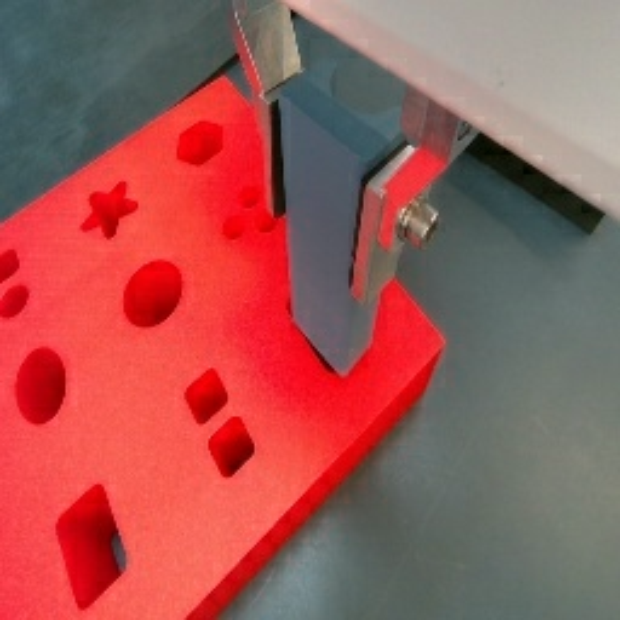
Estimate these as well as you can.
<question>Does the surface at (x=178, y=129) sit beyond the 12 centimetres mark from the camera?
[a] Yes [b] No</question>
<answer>a</answer>
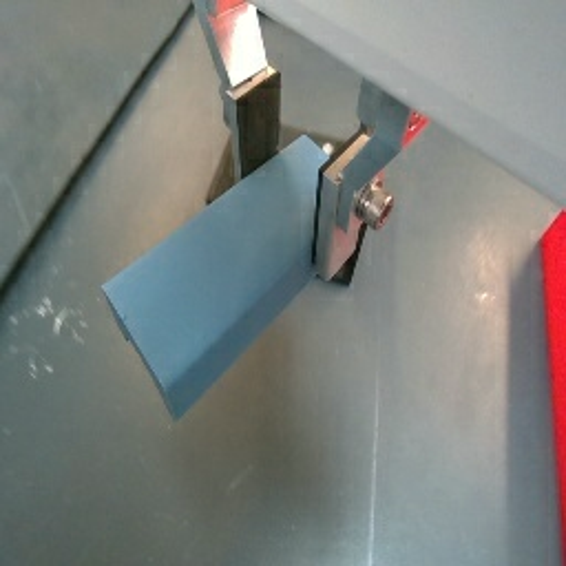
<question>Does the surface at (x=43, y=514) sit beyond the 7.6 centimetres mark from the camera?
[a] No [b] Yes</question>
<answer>b</answer>
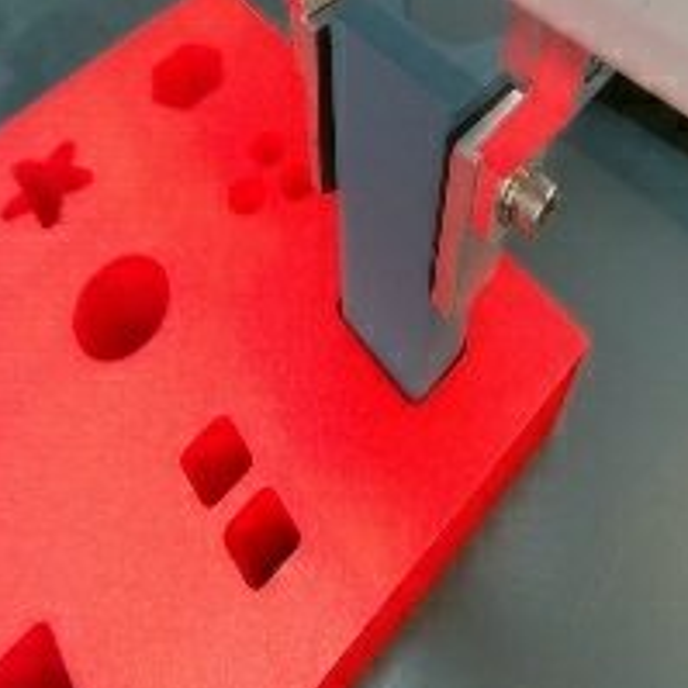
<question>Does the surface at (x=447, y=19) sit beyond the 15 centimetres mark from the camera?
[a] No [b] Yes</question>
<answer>b</answer>
